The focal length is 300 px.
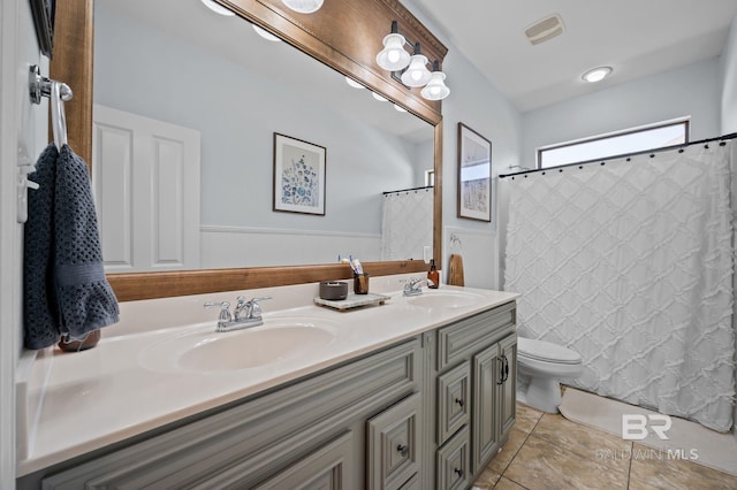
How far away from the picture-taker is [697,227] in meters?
1.87

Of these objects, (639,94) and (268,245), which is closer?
(268,245)

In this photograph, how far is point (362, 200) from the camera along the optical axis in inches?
59.8

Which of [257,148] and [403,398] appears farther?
[257,148]

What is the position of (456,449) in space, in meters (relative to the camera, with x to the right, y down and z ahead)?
(0.34, 0.79, 1.18)

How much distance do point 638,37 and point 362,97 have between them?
2.05 metres

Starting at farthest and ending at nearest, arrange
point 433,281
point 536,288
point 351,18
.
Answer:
1. point 536,288
2. point 433,281
3. point 351,18

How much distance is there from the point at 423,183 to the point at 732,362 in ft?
6.69

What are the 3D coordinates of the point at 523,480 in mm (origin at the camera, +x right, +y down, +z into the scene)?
(729, 1109, 1434)

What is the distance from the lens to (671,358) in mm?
1938

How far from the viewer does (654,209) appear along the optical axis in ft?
6.63

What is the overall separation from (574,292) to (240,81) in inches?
100

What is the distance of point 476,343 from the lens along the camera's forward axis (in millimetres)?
1312

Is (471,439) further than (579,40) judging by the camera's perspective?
No

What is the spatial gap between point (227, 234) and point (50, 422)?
69 centimetres

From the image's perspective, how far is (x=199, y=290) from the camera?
985 millimetres

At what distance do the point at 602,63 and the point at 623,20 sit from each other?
0.48m

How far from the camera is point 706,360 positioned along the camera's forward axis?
6.01ft

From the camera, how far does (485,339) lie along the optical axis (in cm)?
139

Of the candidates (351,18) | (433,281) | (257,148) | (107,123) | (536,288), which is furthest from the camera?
(536,288)

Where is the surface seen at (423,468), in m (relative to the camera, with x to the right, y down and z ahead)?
(0.18, 0.74, 1.01)

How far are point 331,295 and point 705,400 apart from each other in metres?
2.35

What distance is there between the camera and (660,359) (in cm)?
198
